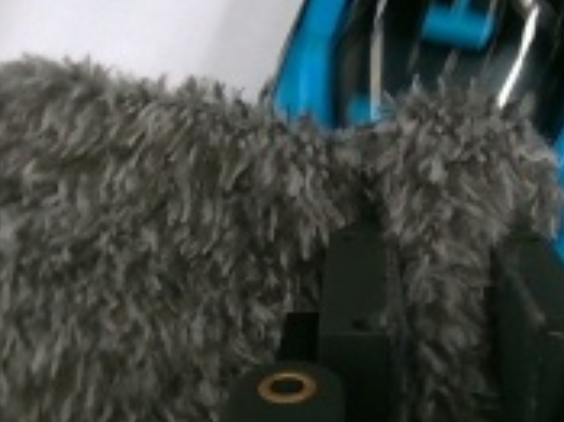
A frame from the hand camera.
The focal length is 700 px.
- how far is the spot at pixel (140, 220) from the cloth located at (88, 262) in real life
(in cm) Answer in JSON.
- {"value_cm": 0.9}
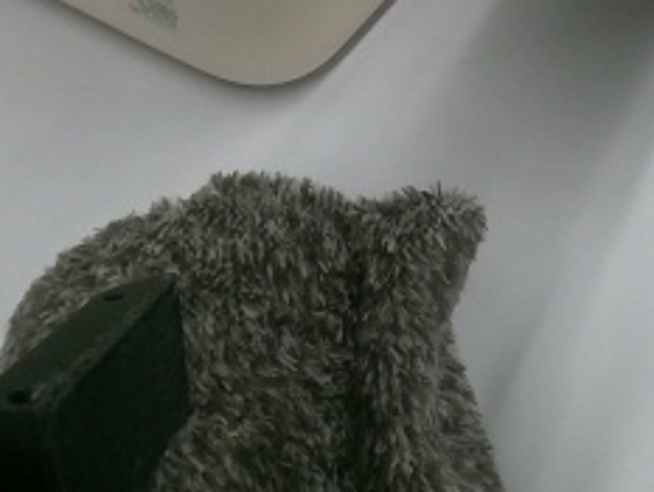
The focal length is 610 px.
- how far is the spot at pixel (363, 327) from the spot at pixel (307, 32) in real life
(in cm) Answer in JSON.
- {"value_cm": 10.4}
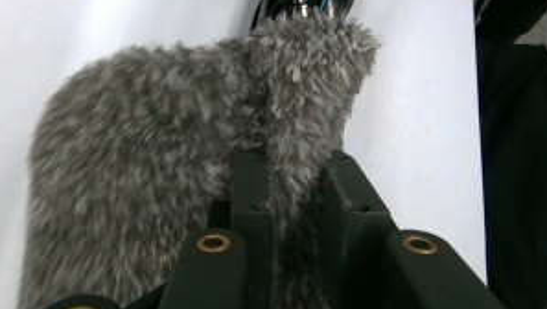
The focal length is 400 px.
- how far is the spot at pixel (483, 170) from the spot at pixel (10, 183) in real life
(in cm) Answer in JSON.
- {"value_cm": 28.0}
